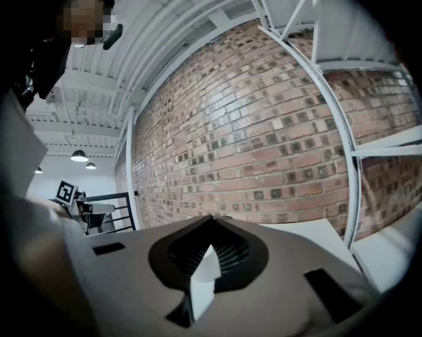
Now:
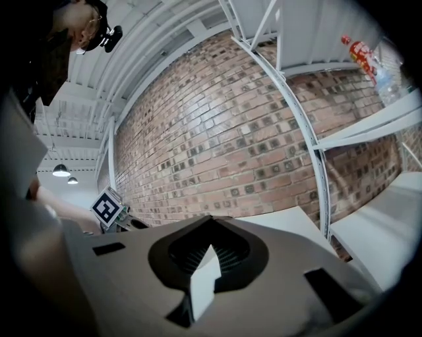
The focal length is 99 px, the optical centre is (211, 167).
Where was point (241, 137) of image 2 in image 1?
[272, 132]
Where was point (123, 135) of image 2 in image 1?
[142, 124]
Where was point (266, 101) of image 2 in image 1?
[300, 95]
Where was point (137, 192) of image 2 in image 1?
[152, 182]
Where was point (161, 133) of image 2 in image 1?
[180, 123]
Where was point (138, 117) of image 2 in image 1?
[157, 107]
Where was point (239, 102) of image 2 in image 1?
[270, 93]
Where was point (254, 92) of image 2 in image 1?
[288, 84]
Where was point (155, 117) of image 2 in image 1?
[176, 107]
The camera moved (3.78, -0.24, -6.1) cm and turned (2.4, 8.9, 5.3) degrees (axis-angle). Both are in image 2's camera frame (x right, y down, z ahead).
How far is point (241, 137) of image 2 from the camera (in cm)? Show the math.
Same point in image 1: (272, 132)
Lens distortion: too large to triangulate
Estimated depth ≈ 50.8 cm
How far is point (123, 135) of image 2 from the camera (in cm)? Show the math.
Same point in image 1: (142, 124)
Lens distortion: too large to triangulate
Estimated depth ≈ 126.5 cm
